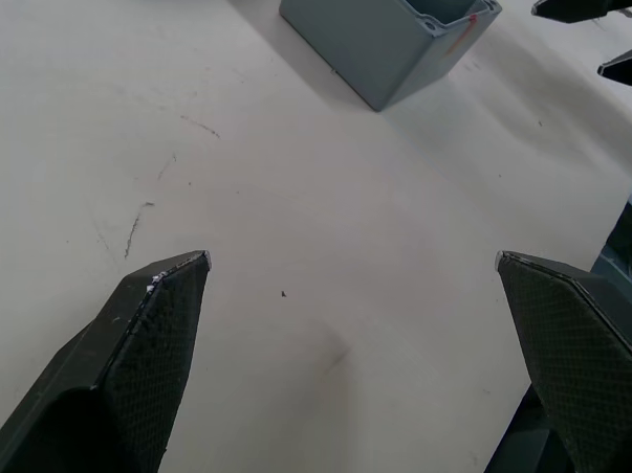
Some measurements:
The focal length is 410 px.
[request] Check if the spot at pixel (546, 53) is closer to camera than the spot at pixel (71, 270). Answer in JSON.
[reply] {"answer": false}
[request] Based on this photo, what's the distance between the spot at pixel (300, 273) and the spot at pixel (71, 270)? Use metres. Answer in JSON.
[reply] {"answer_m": 0.063}
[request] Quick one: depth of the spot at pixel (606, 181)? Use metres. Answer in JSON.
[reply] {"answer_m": 0.252}
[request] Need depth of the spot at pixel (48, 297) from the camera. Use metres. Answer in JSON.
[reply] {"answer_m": 0.098}
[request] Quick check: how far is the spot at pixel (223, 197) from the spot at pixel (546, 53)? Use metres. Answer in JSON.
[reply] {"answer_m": 0.302}
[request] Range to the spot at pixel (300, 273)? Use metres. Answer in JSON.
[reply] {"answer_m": 0.130}
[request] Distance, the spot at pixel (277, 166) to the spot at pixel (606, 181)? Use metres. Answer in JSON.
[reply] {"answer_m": 0.219}
